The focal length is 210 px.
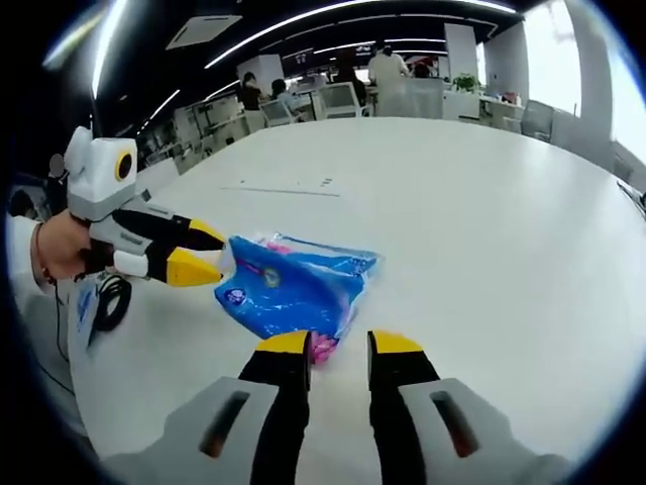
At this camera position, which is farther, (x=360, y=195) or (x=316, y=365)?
(x=360, y=195)

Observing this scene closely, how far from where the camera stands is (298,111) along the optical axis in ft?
8.53

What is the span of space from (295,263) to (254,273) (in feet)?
0.17

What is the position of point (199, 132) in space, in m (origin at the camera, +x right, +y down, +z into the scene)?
(-3.386, -2.546, 4.075)

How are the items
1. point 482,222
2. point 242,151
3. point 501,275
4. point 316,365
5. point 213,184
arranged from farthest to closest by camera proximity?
point 242,151 > point 213,184 > point 482,222 > point 501,275 > point 316,365

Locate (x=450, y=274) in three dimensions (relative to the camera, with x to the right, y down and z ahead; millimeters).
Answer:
(102, 35, 165)

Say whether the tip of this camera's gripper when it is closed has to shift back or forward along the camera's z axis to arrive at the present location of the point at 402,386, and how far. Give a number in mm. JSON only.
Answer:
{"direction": "back", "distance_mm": 69}

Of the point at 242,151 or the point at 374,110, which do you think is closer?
the point at 242,151

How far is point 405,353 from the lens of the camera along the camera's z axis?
82 millimetres

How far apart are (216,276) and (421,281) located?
16.8 cm

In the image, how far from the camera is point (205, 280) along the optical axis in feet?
0.47

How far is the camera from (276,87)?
230.3 cm

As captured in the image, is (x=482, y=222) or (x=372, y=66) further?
(x=372, y=66)

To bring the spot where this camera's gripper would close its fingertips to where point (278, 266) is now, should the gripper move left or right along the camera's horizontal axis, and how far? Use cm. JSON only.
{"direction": "left", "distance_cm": 5.9}

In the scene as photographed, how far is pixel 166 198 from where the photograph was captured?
49.5cm

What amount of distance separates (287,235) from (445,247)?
0.572 ft

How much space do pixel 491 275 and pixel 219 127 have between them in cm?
522.6

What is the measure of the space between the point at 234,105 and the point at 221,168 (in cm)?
536.1

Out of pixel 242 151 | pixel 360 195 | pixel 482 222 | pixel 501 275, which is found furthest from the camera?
pixel 242 151

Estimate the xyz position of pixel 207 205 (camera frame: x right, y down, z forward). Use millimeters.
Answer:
(-253, -58, 366)

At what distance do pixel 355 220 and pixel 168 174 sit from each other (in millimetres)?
2193

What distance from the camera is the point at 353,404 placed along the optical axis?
103 mm

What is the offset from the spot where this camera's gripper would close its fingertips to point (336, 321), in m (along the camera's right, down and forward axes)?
(-0.010, 0.006, 0.013)

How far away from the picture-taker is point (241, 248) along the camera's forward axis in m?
0.18

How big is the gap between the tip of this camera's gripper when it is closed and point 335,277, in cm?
3.4

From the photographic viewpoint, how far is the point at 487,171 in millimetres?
295

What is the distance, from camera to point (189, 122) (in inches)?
152.39
